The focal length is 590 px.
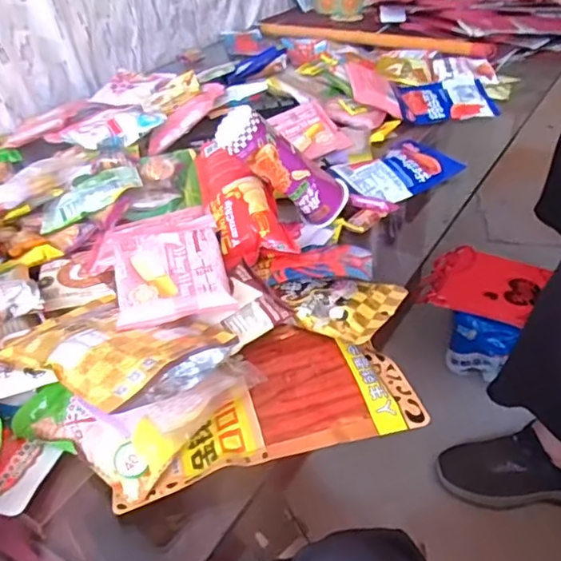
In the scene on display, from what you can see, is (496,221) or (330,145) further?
(496,221)

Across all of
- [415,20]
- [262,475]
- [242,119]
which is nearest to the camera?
[242,119]

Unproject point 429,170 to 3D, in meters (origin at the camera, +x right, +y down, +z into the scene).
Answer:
(0.207, -0.153, 0.815)

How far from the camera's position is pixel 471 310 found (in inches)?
40.43

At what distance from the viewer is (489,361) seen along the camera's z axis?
1032mm

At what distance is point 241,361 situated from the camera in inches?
21.24

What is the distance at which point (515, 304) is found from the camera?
1.009m

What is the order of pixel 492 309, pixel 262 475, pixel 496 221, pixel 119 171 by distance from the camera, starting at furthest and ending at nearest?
1. pixel 496 221
2. pixel 492 309
3. pixel 262 475
4. pixel 119 171

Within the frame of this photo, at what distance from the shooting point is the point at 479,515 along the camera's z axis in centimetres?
89.3

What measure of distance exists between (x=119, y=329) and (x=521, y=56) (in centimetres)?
94.4

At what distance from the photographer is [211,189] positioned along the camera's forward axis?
69.1 cm

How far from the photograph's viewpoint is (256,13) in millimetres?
1396

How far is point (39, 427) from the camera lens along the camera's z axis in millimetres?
491

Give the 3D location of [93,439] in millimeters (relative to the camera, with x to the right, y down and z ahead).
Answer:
(-151, 129, 473)

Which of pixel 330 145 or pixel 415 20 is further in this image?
pixel 415 20

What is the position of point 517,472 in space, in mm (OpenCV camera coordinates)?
(366, 297, 905)

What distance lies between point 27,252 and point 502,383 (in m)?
0.639

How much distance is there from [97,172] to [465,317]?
0.662 metres

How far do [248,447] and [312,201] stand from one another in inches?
12.86

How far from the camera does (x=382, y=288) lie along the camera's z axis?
1.994 ft

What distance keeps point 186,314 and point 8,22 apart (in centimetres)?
71.9

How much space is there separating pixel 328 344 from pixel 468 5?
2.795ft

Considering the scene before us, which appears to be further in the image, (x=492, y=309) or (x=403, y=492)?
(x=492, y=309)
